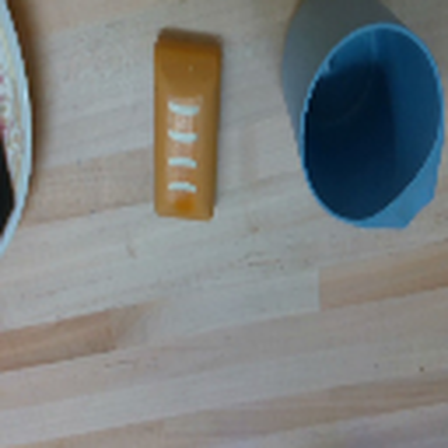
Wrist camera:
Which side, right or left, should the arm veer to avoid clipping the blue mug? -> left
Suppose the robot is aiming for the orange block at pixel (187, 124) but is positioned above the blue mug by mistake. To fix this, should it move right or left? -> left
